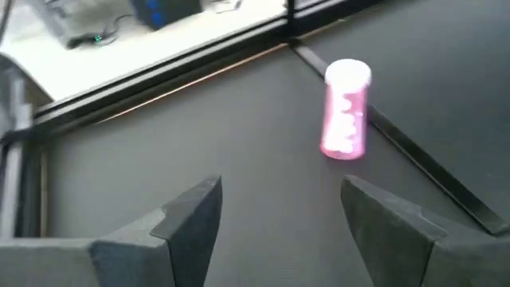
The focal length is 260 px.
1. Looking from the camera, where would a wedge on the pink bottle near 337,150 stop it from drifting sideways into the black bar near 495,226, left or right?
right
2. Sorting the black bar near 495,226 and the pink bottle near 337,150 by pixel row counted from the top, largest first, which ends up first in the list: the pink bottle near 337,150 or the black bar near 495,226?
the black bar
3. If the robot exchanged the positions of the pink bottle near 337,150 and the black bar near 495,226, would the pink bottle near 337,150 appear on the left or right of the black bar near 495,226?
right
